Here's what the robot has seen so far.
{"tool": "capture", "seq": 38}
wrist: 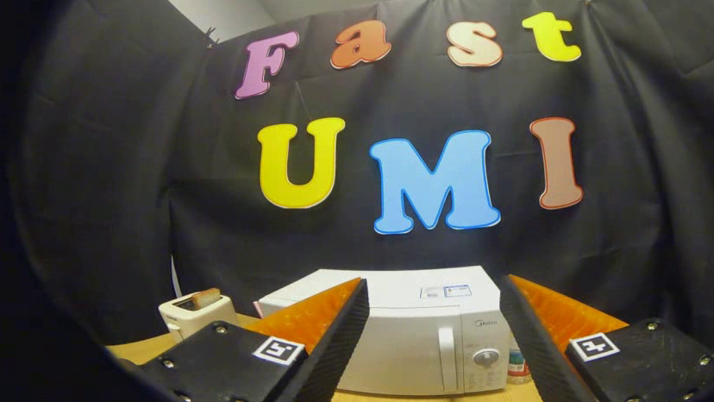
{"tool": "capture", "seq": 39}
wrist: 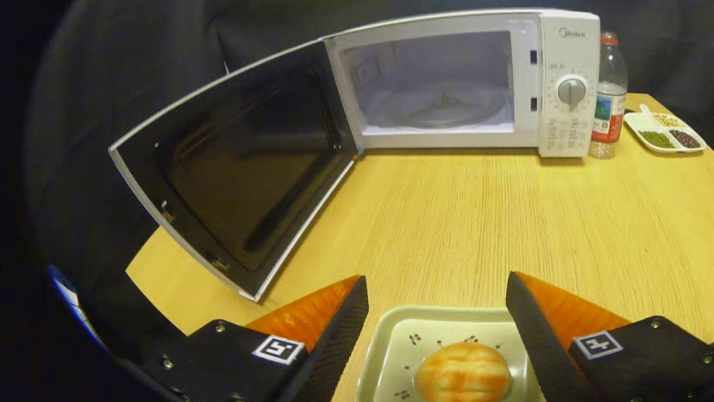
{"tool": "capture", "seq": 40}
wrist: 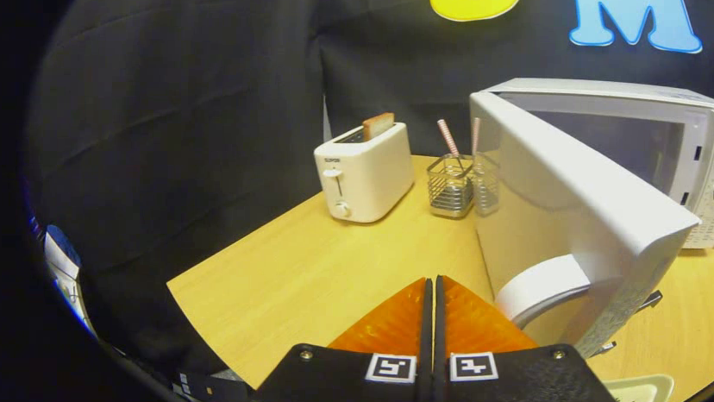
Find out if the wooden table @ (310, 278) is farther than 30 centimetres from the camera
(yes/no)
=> yes
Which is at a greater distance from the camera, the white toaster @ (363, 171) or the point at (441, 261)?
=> white toaster @ (363, 171)
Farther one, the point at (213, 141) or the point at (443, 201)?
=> point at (213, 141)
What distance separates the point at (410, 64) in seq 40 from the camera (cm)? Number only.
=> 75.0
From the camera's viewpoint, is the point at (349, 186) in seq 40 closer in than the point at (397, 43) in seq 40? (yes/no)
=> yes
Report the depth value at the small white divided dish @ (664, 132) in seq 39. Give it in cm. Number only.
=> 25.8
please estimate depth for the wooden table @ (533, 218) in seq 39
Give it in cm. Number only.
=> 28.5
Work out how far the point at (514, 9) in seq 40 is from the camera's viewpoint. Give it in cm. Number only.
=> 47.0
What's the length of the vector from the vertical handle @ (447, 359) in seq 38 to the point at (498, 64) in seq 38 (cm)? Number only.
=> 90.6
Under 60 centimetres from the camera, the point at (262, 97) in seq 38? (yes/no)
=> no
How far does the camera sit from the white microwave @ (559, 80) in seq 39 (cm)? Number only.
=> 24.8
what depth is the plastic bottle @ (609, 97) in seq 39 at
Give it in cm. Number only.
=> 24.0
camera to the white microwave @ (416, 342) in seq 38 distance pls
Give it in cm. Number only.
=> 35.3
